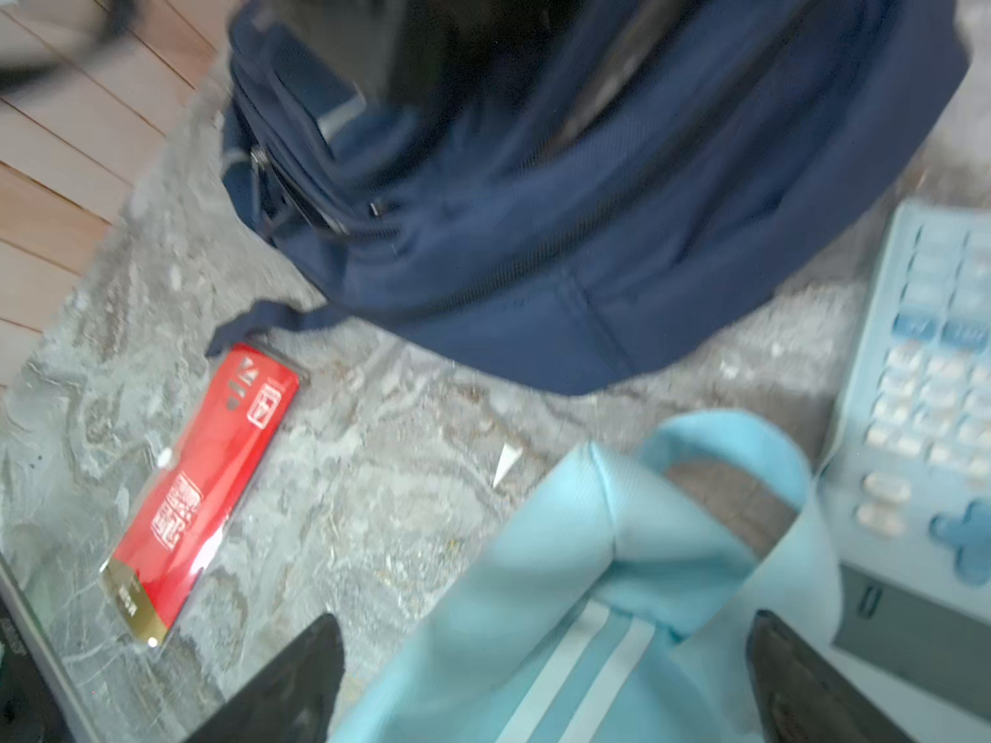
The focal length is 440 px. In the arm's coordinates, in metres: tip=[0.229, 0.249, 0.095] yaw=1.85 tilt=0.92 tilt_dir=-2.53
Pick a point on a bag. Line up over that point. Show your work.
Bag: at (563, 268)
Going straight down, the gripper lands at: (629, 607)
Offset right in the picture ≈ 0.003 m
Offset up in the picture ≈ 0.097 m
Picture right, in the arm's axes = (cos(yaw), sin(yaw)) = (cos(1.85), sin(1.85)) = (-0.276, 0.961)
Picture up, in the arm's axes = (-sin(yaw), cos(yaw)) = (-0.961, -0.276)
Move = offset right × picture right + offset up × picture up = 0.003 × (-0.276, 0.961) + 0.097 × (-0.961, -0.276) = (-0.094, -0.024) m
Target = tip + move = (0.229, 0.249) + (-0.094, -0.024) = (0.135, 0.225) m
Length of the move = √((-0.094)² + (-0.024)²) = 0.097 m
Already lined up (within 0.02 m)? 0.097 ≥ 0.02, so no
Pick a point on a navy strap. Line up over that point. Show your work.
Navy strap: at (266, 315)
Going straight down, the gripper lands at: (629, 607)
Offset right in the picture ≈ -0.230 m
Offset up in the picture ≈ 0.165 m
Picture right, in the arm's axes = (cos(yaw), sin(yaw)) = (cos(1.85), sin(1.85)) = (-0.276, 0.961)
Picture up, in the arm's axes = (-sin(yaw), cos(yaw)) = (-0.961, -0.276)
Move = offset right × picture right + offset up × picture up = -0.230 × (-0.276, 0.961) + 0.165 × (-0.961, -0.276) = (-0.095, -0.267) m
Target = tip + move = (0.229, 0.249) + (-0.095, -0.267) = (0.134, -0.018) m
Length of the move = √((-0.095)² + (-0.267)²) = 0.283 m
Already lined up (within 0.02 m)? 0.283 ≥ 0.02, so no
